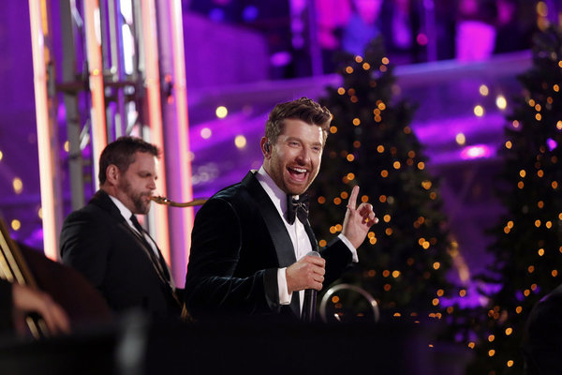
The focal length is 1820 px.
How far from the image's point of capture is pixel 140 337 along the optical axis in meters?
1.94

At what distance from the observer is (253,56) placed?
20344 mm

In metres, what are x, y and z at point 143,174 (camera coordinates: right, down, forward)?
(-0.51, -0.05, 6.80)

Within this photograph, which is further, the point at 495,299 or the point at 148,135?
the point at 495,299

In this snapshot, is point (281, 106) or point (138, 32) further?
point (138, 32)

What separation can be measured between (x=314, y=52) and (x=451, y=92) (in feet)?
11.0

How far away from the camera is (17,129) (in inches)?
717

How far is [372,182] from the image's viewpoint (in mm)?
11992

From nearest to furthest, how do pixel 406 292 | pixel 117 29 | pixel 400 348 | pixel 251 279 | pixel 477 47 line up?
1. pixel 400 348
2. pixel 251 279
3. pixel 117 29
4. pixel 406 292
5. pixel 477 47

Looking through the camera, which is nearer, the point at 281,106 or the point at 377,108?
the point at 281,106

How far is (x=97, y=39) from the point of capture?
27.6 feet

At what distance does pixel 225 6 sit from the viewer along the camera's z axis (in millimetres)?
21437

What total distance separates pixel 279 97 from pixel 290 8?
3464 mm

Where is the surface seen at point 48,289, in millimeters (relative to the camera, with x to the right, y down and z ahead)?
(-460, 201, 3590)

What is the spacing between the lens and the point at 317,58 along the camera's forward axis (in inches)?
781

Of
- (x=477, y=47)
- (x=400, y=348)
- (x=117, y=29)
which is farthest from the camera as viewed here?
(x=477, y=47)

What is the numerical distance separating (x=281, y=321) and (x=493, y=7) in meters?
17.5

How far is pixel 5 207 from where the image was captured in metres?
17.9

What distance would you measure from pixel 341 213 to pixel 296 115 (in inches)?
249

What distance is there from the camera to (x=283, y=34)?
20.8 meters

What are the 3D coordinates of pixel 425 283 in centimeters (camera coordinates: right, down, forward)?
(94, 62, 1175)

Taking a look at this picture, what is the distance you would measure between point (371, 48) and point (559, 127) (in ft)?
4.72

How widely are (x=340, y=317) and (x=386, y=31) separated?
15.3m
